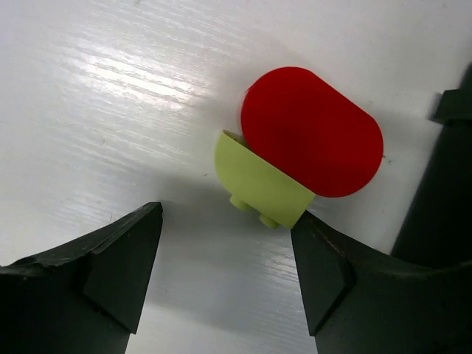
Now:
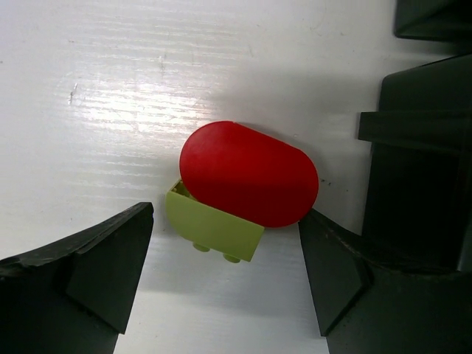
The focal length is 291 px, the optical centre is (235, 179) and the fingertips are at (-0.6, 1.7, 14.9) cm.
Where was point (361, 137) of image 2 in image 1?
[436, 118]
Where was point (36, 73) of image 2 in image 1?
out of view
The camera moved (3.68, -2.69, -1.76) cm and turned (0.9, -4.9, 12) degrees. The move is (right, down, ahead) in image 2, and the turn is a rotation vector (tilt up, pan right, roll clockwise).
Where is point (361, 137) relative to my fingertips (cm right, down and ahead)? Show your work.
Match in image 1: (436, 118)
Lens distortion: small
Without the rotation = (436, 118) rotated by (-0.9, 4.9, -12) degrees = (456, 73)
Shift in x = 456 - 361 = 95 px
Pixels from centre = 456 - 235 = 221 px
Depth = (focal length * move right - pixels from centre * move ahead) / shift = (291 * 3.68 - 221 * (-1.76)) / 95 = (1070.88 - (-388.96)) / 95 = 1459.84 / 95 = 15.4 cm
Right of the camera = (x - centre x) * depth / focal length = (361 - 235) * 15.4 / 291 = 6.7 cm
Down from the camera = (y - centre y) * depth / focal length = (137 - 179) * 15.4 / 291 = -2.2 cm
Offset = (right, down, depth) - fingertips = (6.7, -2.2, 15.4) - (-0.6, 1.7, 14.9) = (7.3, -3.9, 0.5) cm
Is that point where the fingertips would close? no
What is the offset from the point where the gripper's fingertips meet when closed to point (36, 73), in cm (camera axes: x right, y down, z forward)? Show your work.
Match in image 1: out of view, so can't triangulate
Depth ~ 14.8 cm
Right of the camera ~ -10.3 cm
Down from the camera ~ -5.5 cm
Offset = (right, down, depth) - fingertips = (-10.3, -5.5, 14.8) - (-0.6, 1.7, 14.9) = (-9.7, -7.2, -0.1) cm
Is that point where the fingertips would close? no
